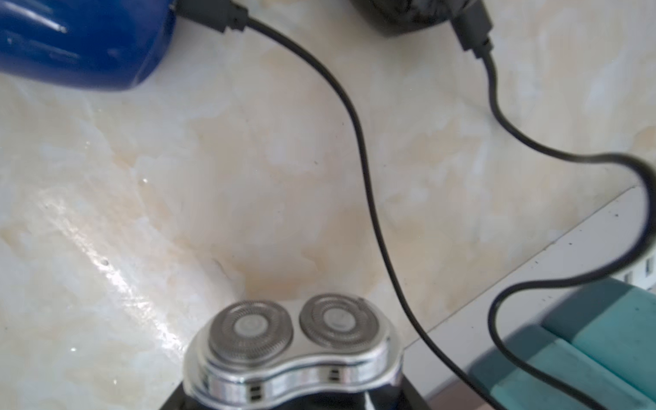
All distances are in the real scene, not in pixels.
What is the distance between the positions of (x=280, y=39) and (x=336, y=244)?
2.98 inches

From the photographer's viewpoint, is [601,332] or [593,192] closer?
[601,332]

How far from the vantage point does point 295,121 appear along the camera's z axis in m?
0.106

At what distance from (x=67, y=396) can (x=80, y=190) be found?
81 mm

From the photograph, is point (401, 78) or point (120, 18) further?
point (401, 78)

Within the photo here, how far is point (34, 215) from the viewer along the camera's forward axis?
83 mm

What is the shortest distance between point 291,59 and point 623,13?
152 mm

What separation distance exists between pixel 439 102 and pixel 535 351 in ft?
0.359

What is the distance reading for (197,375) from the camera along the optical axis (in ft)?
0.189

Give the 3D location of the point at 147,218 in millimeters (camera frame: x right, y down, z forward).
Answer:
(-64, 5, 96)

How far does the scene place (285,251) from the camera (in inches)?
4.67

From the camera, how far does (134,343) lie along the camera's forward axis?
10.6cm

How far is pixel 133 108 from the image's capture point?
86 millimetres

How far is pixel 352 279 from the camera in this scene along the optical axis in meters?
0.135

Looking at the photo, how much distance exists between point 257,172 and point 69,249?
0.225 feet

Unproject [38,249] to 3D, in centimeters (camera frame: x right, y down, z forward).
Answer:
(-9.6, 1.4, 8.6)

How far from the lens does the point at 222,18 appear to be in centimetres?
7.5

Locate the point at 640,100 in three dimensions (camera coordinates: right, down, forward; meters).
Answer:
(0.155, -0.048, 0.168)

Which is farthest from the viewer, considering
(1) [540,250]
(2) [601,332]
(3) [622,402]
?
(1) [540,250]

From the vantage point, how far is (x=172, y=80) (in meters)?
0.088

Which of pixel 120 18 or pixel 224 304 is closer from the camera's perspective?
pixel 120 18

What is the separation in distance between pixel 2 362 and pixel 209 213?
0.090m

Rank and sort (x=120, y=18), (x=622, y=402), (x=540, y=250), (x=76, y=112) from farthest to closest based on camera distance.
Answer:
1. (x=540, y=250)
2. (x=622, y=402)
3. (x=76, y=112)
4. (x=120, y=18)
